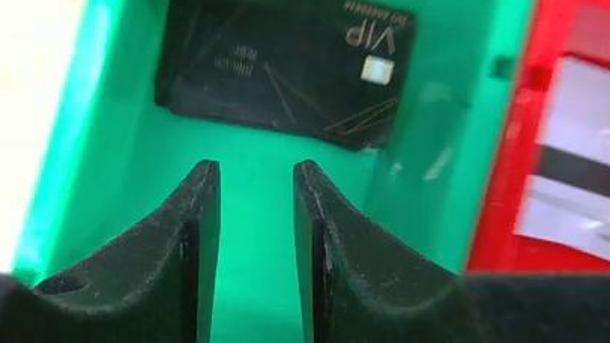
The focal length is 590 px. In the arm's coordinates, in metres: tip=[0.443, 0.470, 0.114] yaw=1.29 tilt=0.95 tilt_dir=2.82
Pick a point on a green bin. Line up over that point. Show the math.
Green bin: at (452, 178)
Where the gripper would land: (246, 163)
Error right in the picture ≈ 0.056 m
Error up in the picture ≈ -0.003 m
Picture right, in the arm's axes = (cos(yaw), sin(yaw)) = (cos(1.29), sin(1.29)) = (0.277, 0.961)
Picture up, in the arm's axes = (-sin(yaw), cos(yaw)) = (-0.961, 0.277)
Move = error right × picture right + error up × picture up = 0.056 × (0.277, 0.961) + (-0.003) × (-0.961, 0.277) = (0.018, 0.053) m
Goal = tip + move = (0.443, 0.470) + (0.018, 0.053) = (0.461, 0.523) m
Distance to move = √(0.018² + 0.053²) = 0.056 m
Lined up before the move (within 0.02 m)? 0.056 ≥ 0.02, so no
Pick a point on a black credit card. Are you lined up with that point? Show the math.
Black credit card: at (283, 71)
Where the gripper would land: (246, 163)
Error right in the picture ≈ 0.014 m
Error up in the picture ≈ 0.035 m
Picture right, in the arm's axes = (cos(yaw), sin(yaw)) = (cos(1.29), sin(1.29)) = (0.277, 0.961)
Picture up, in the arm's axes = (-sin(yaw), cos(yaw)) = (-0.961, 0.277)
Move = error right × picture right + error up × picture up = 0.014 × (0.277, 0.961) + 0.035 × (-0.961, 0.277) = (-0.030, 0.023) m
Goal = tip + move = (0.443, 0.470) + (-0.030, 0.023) = (0.413, 0.493) m
Distance to move = √((-0.030)² + 0.023²) = 0.038 m
Lined up (within 0.02 m)? 0.038 ≥ 0.02, so no
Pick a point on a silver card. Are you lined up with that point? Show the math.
Silver card: at (604, 163)
Where the gripper would land: (246, 163)
Error right in the picture ≈ 0.141 m
Error up in the picture ≈ -0.002 m
Picture right, in the arm's axes = (cos(yaw), sin(yaw)) = (cos(1.29), sin(1.29)) = (0.277, 0.961)
Picture up, in the arm's axes = (-sin(yaw), cos(yaw)) = (-0.961, 0.277)
Move = error right × picture right + error up × picture up = 0.141 × (0.277, 0.961) + (-0.002) × (-0.961, 0.277) = (0.041, 0.135) m
Goal = tip + move = (0.443, 0.470) + (0.041, 0.135) = (0.484, 0.605) m
Distance to move = √(0.041² + 0.135²) = 0.141 m
Lined up (within 0.02 m)? 0.141 ≥ 0.02, so no
